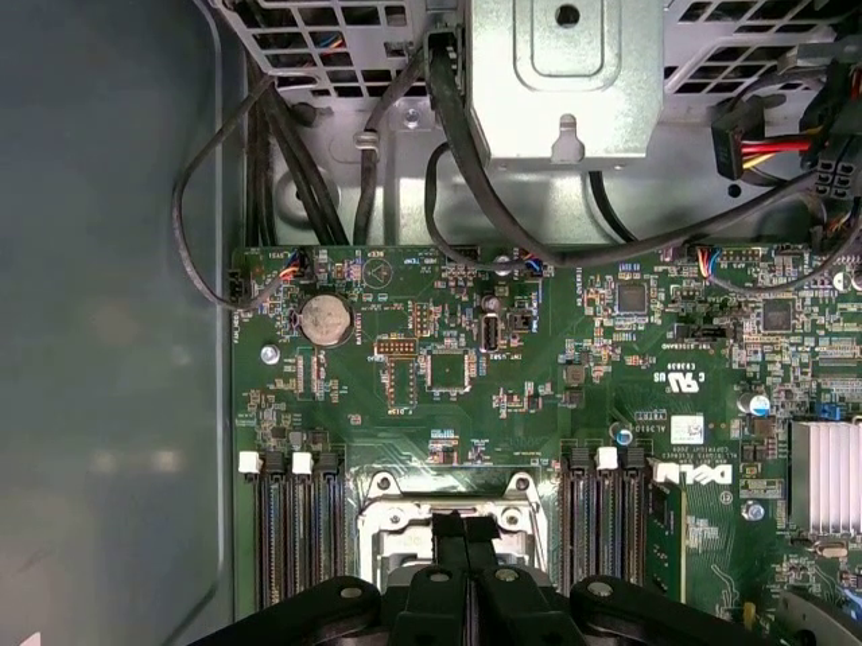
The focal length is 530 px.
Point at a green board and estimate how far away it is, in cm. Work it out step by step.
Location: (648, 350)
Opposite edges: (234, 374), (787, 449)
Size in pixels = √((787 - 234)² + (449 - 374)²) = 558 px
True size ≈ 22.6 cm
Distance from the camera = focal length × true size / size in pixels = 530 × 22.6 / 558 = 21.5 cm
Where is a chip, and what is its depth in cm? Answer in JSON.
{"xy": [633, 299], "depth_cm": 21.3}
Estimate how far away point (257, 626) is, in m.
0.090
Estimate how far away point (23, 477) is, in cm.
11.4
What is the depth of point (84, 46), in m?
0.135
